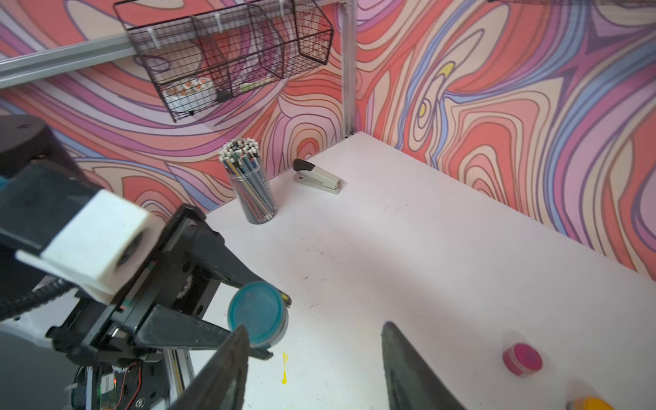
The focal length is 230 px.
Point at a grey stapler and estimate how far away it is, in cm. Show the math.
Pixel: (311, 175)
Edges: (293, 168), (341, 185)
Size in the image = sqrt((341 - 293)^2 + (185 - 168)^2) = 51 px
Actual size ≈ 14.7 cm
Depth = focal length * actual size / size in the image = 230 * 14.7 / 51 = 66.3 cm
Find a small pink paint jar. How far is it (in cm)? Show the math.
Pixel: (522, 359)
Edges: (509, 369), (536, 350)
Size in the image = sqrt((536 - 509)^2 + (369 - 350)^2) = 33 px
Actual size ≈ 4.4 cm
Depth = focal length * actual size / size in the image = 230 * 4.4 / 33 = 30.7 cm
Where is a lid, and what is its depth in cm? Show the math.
Pixel: (256, 309)
Edges: (234, 295), (279, 328)
Size in the image = sqrt((279 - 234)^2 + (328 - 295)^2) = 56 px
Actual size ≈ 3.3 cm
Depth = focal length * actual size / size in the image = 230 * 3.3 / 56 = 13.6 cm
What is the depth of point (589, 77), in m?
0.37
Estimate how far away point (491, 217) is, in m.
0.52
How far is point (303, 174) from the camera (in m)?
0.65
